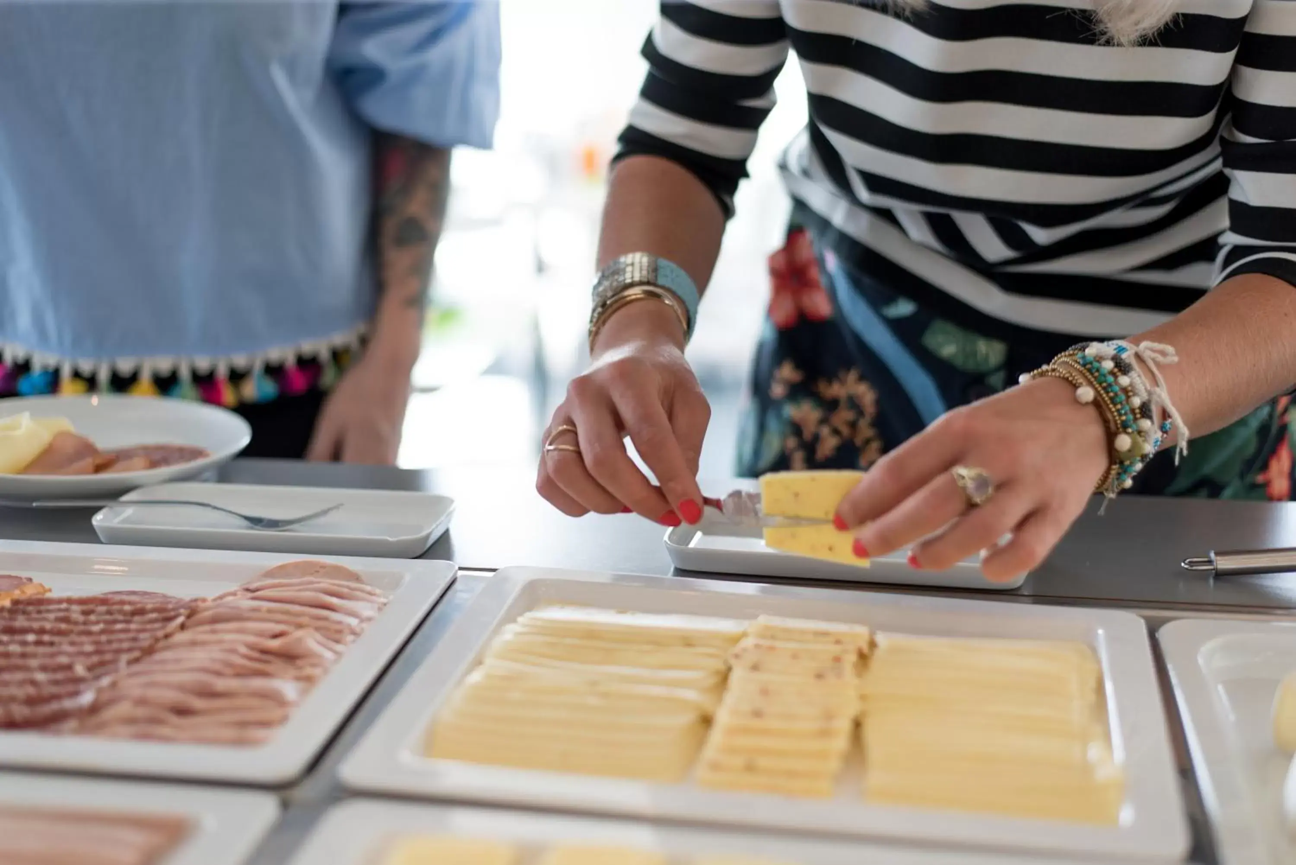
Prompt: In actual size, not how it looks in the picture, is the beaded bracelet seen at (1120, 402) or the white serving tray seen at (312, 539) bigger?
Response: The white serving tray.

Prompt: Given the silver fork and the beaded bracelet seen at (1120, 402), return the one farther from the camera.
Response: The silver fork.

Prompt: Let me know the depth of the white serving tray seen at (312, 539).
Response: About 117.4cm.

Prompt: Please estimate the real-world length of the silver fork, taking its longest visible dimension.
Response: About 19.1cm.

